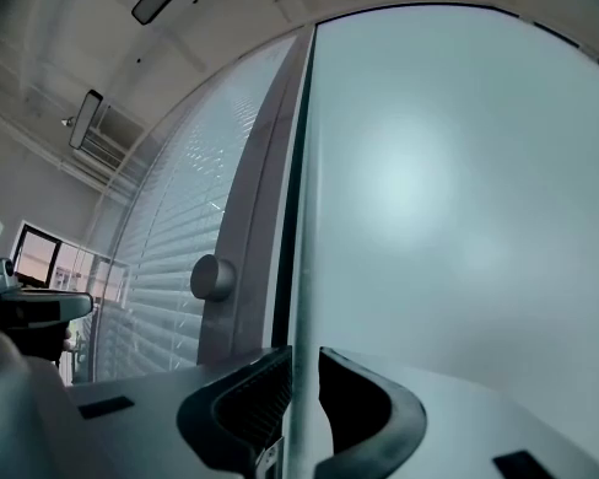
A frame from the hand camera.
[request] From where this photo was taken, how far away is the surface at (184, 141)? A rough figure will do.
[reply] approximately 40 cm
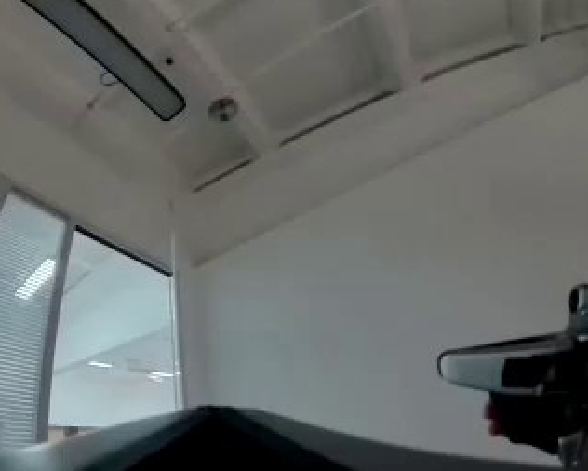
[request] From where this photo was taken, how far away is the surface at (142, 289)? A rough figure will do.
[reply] approximately 184 cm
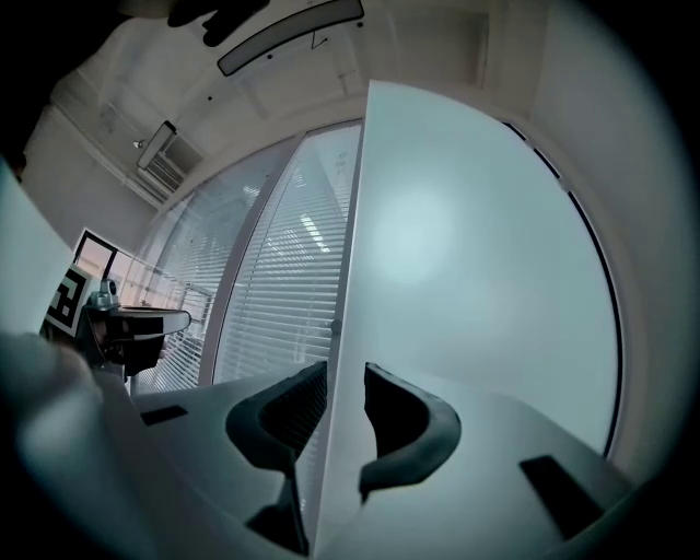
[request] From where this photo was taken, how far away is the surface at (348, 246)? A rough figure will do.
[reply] approximately 43 cm
